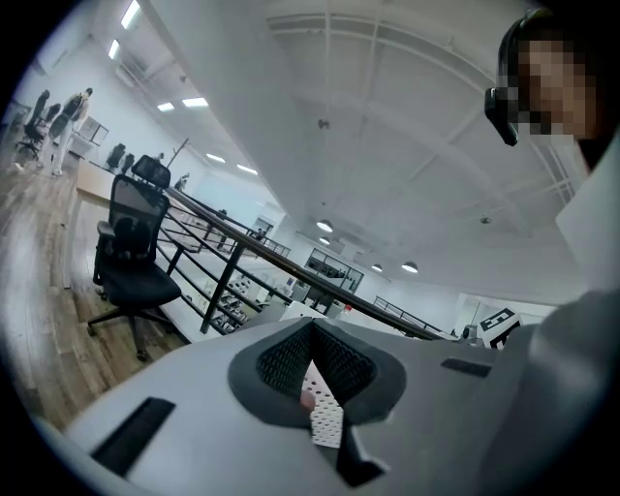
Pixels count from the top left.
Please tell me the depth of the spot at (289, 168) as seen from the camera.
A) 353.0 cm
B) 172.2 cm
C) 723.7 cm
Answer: A) 353.0 cm
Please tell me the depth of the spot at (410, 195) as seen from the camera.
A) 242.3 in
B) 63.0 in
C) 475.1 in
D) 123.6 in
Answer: D) 123.6 in
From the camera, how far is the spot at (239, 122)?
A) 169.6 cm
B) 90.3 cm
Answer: A) 169.6 cm
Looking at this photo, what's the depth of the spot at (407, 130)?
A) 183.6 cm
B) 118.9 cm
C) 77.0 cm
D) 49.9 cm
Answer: A) 183.6 cm
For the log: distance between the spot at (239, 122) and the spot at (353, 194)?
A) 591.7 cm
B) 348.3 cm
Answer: B) 348.3 cm
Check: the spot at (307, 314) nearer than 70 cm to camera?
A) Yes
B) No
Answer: A) Yes
